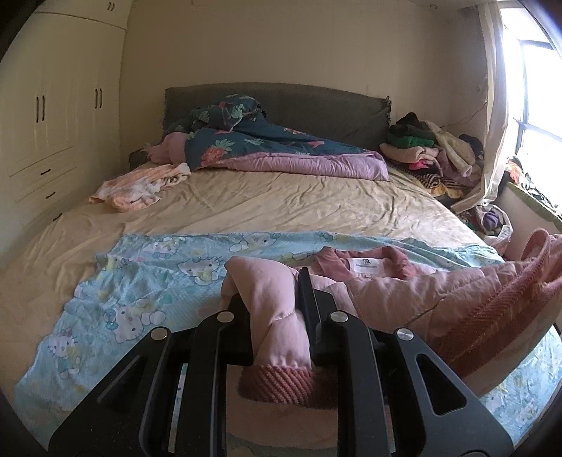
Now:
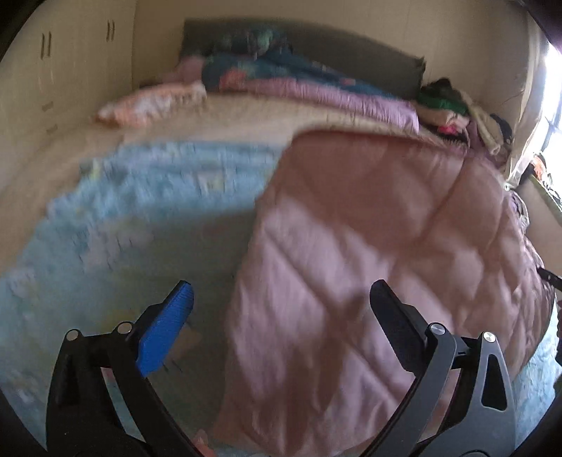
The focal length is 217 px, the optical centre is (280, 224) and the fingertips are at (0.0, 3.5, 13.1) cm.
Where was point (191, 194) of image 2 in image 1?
[188, 283]
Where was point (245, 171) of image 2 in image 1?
[225, 260]
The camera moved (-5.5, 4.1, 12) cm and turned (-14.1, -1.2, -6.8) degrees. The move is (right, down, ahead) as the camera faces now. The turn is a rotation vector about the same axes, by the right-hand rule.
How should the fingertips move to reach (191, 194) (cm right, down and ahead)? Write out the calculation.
Match in image 1: (188, 283)
Lens distortion: too large to triangulate
Depth by eye ≈ 29.7 cm
Right of the camera ≈ -13.0 cm
Down from the camera ≈ -4.3 cm
Offset = (right, down, depth) - fingertips = (-13.0, -4.3, 29.7) - (0.0, 3.5, 13.1) = (-13.0, -7.8, 16.6) cm
Between the fingers? no
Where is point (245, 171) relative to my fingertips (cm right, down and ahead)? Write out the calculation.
Match in image 1: (225, 260)
Lens distortion: too large to triangulate
Depth by eye ≈ 35.4 cm
Right of the camera ≈ -5.9 cm
Down from the camera ≈ -8.8 cm
Offset = (right, down, depth) - fingertips = (-5.9, -8.8, 35.4) - (0.0, 3.5, 13.1) = (-5.9, -12.3, 22.3) cm
Between the fingers? no
